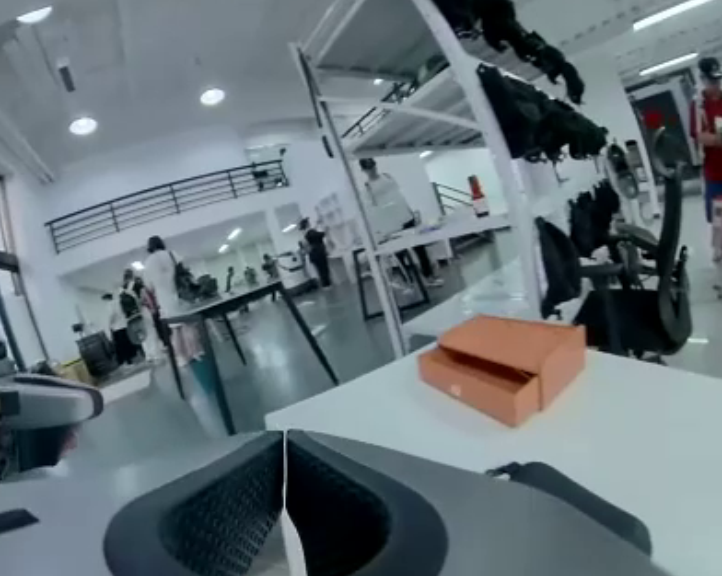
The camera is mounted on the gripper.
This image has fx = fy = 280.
3D distance between the spot at pixel column 203, row 311 and the spot at pixel column 485, row 293: 1357 mm
the spot at pixel column 435, row 229-to-spot at pixel column 203, row 311 depth gap: 218 mm
sensor-to-spot at pixel column 251, row 367 distance: 2341 mm
closest between the spot at pixel column 435, row 48 and the spot at pixel column 260, row 420: the spot at pixel column 435, row 48
the spot at pixel column 492, row 131 depth estimate: 636 mm
the spot at pixel column 485, row 293 depth (from camera): 1359 mm
